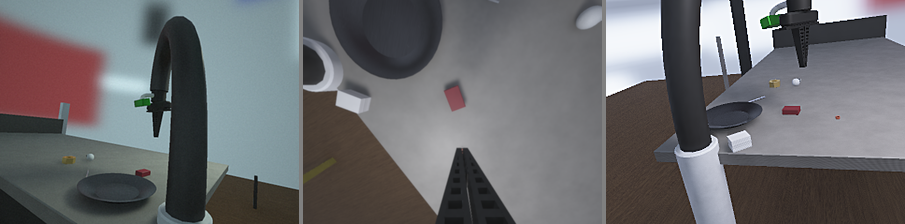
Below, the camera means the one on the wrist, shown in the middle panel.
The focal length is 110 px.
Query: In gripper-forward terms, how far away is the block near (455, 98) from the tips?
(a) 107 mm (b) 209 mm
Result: a
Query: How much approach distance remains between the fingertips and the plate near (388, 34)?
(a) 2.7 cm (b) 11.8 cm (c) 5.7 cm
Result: b
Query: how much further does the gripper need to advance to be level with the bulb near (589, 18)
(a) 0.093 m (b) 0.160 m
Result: a
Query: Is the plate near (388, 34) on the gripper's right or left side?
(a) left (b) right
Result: a
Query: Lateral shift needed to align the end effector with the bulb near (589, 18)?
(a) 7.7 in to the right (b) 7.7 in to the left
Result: a
